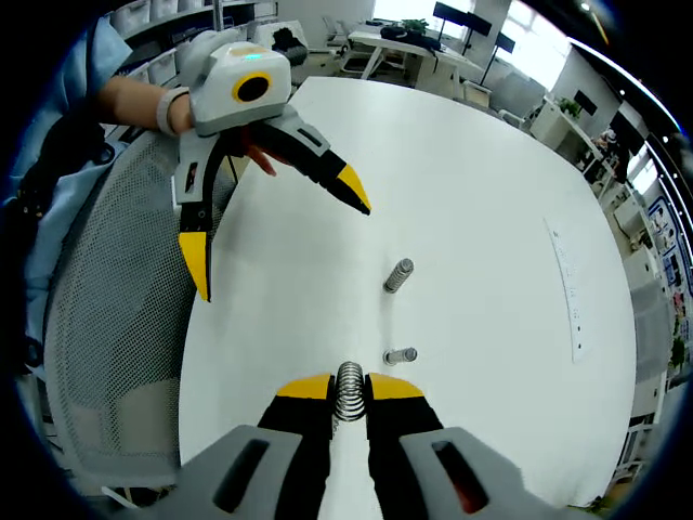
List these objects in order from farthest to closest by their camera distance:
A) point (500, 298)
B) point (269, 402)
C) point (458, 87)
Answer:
point (458, 87), point (500, 298), point (269, 402)

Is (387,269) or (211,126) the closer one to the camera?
(211,126)

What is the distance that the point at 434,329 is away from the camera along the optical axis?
9.33 inches

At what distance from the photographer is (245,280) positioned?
240 mm

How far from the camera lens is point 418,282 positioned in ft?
0.85

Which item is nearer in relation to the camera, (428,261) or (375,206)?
(428,261)

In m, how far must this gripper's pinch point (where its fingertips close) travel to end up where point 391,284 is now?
0.12

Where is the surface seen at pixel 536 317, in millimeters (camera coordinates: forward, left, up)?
(252, -279, -75)

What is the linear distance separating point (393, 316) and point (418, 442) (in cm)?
19.1

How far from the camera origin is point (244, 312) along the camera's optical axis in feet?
0.74

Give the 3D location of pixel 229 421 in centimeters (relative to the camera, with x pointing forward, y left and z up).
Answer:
(17.3, 12.8, -16.1)

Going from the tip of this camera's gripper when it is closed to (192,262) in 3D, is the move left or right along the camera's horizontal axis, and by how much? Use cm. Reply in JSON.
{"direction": "left", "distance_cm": 11.2}

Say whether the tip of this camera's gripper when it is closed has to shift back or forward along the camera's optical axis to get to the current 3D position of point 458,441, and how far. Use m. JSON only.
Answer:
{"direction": "back", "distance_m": 0.079}

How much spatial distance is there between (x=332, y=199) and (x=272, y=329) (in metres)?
0.18

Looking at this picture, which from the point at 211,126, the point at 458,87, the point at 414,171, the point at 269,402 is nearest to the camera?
the point at 211,126

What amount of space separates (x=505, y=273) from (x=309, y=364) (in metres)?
0.29

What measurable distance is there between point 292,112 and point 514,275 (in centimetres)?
35.4

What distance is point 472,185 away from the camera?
34.5 cm

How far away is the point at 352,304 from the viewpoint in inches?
9.48

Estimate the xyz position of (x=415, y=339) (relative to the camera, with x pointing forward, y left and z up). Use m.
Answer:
(0.231, -0.070, -0.077)

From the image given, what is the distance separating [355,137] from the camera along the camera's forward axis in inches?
14.36

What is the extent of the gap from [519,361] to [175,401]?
0.44m

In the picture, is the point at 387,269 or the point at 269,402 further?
the point at 387,269

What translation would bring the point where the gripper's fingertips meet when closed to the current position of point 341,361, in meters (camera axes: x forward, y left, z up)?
(0.090, 0.013, -0.032)

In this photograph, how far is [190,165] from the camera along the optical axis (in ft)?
0.42

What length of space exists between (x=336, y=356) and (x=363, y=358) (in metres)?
0.03

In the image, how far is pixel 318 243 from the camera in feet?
0.88
